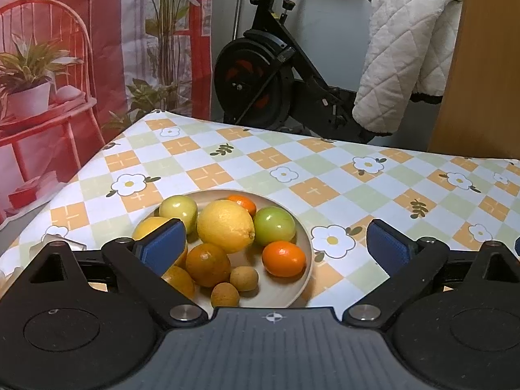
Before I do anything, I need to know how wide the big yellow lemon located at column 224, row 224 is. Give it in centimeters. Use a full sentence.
The width of the big yellow lemon located at column 224, row 224 is 6.1 cm.
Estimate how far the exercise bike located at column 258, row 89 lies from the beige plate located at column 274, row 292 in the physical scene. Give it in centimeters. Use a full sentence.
The beige plate located at column 274, row 292 and the exercise bike located at column 258, row 89 are 117.9 cm apart.
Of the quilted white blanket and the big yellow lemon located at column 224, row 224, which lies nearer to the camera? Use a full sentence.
Of the two, the quilted white blanket and the big yellow lemon located at column 224, row 224, the one nearest the camera is the big yellow lemon.
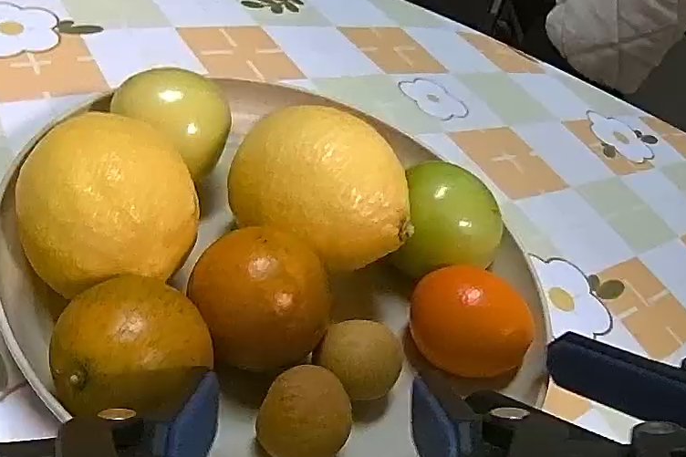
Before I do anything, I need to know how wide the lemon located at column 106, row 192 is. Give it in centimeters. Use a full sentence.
The width of the lemon located at column 106, row 192 is 5.2 cm.
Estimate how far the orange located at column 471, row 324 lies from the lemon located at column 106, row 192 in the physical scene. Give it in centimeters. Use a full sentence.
The lemon located at column 106, row 192 and the orange located at column 471, row 324 are 12.2 cm apart.
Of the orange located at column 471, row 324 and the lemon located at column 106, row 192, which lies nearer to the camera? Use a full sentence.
Of the two, the orange located at column 471, row 324 and the lemon located at column 106, row 192, the one nearest the camera is the lemon.
